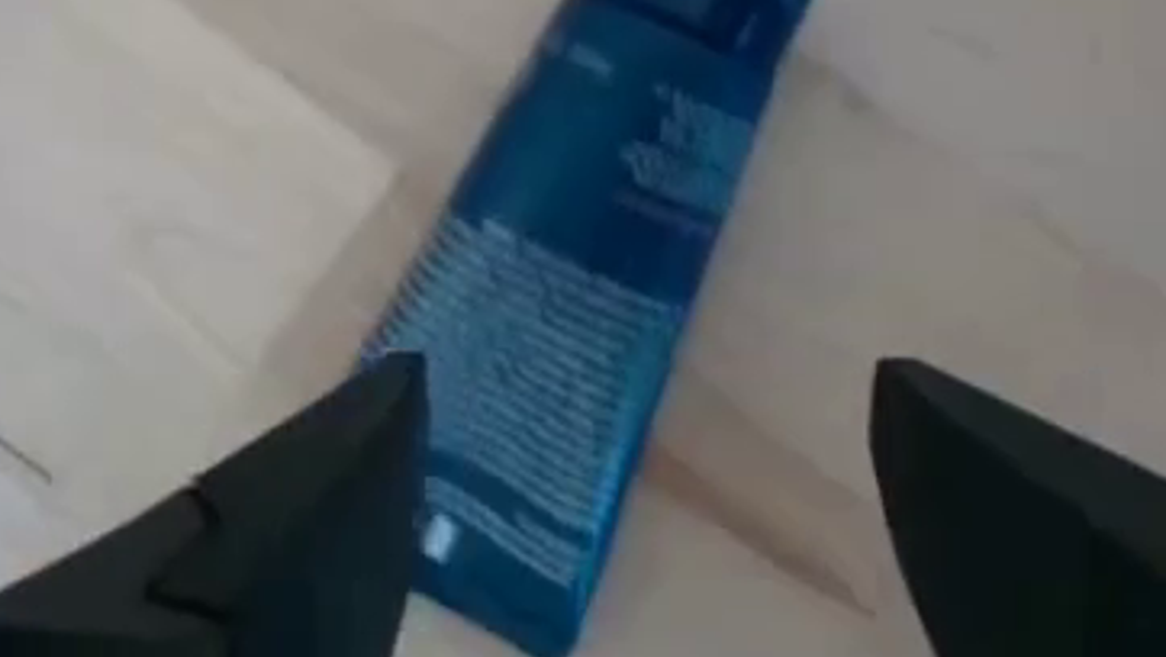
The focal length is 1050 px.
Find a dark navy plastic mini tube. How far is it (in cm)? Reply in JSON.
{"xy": [555, 275], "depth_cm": 13.2}
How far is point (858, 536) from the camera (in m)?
0.144
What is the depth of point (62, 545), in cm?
15.2
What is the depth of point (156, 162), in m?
0.154
